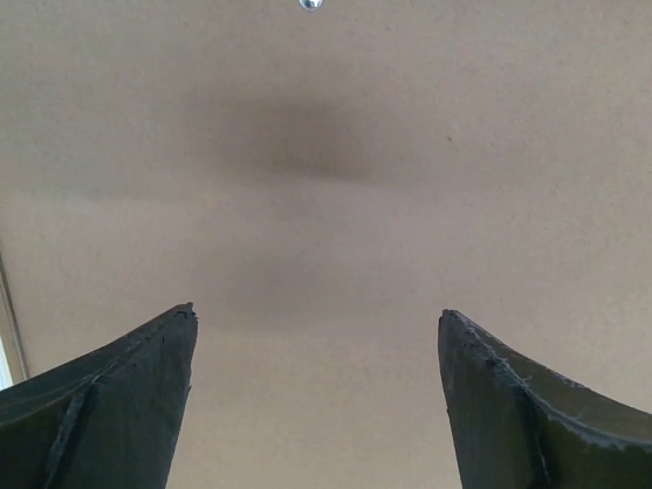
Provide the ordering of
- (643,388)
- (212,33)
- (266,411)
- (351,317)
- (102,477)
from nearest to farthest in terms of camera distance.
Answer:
(102,477) → (212,33) → (351,317) → (266,411) → (643,388)

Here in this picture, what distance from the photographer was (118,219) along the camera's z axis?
20.0 centimetres

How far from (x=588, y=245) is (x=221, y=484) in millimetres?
225

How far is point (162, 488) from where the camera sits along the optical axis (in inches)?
4.80

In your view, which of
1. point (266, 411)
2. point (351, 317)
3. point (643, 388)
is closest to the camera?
point (351, 317)

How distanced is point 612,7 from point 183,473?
0.952ft

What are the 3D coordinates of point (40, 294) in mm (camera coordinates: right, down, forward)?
(-118, 20, 211)

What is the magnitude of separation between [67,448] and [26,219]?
0.477 feet

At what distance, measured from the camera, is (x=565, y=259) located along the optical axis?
230 millimetres

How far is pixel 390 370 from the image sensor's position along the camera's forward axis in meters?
0.249

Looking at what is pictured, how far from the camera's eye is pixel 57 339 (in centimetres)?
22.3

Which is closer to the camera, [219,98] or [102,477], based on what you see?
[102,477]

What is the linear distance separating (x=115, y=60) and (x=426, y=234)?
137mm

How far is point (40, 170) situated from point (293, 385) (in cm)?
14.4

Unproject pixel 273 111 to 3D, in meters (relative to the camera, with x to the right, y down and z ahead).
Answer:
(-0.019, -0.049, 0.186)

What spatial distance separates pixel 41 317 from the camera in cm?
21.6

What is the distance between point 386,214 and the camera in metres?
0.210

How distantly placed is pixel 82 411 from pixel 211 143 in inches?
4.91

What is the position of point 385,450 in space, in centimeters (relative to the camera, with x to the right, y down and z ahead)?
(3.3, 11.3, 27.5)

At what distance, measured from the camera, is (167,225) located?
0.666 feet

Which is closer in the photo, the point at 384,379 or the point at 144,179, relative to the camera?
the point at 144,179

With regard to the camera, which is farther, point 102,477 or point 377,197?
point 377,197

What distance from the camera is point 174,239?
20.6 centimetres
